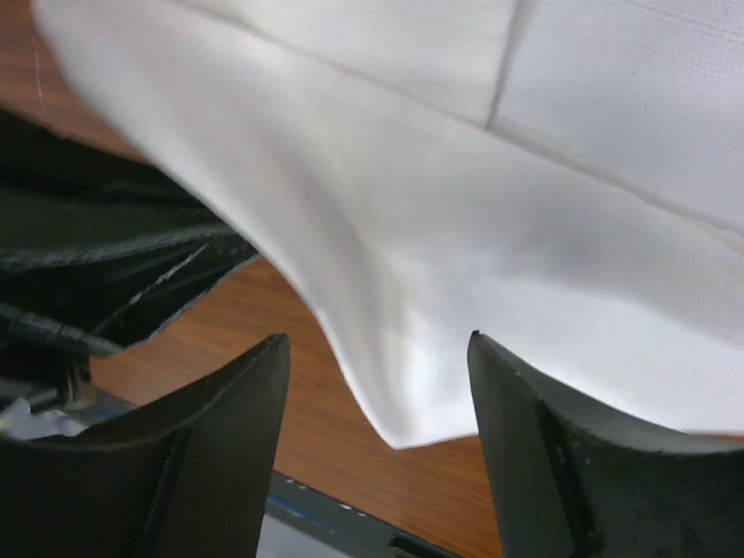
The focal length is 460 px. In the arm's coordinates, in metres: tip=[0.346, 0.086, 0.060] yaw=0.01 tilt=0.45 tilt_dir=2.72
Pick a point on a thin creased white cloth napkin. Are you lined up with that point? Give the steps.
Thin creased white cloth napkin: at (515, 171)
Where the gripper would land: (430, 255)
Gap right in the image ≈ 0.026 m
Gap up in the image ≈ 0.042 m
Image right, in the arm's axes = (cos(yaw), sin(yaw)) = (cos(0.01), sin(0.01)) = (1.000, 0.010)
Image up, in the arm's axes = (-sin(yaw), cos(yaw)) = (-0.010, 1.000)
Move = gap right · image right + gap up · image up = 0.026 · (1.000, 0.010) + 0.042 · (-0.010, 1.000) = (0.026, 0.042) m
Goal = tip + move = (0.346, 0.086) + (0.026, 0.042) = (0.372, 0.128) m
Distance to move = √(0.026² + 0.042²) = 0.049 m
Lined up (within 0.02 m)? 0.049 ≥ 0.02, so no
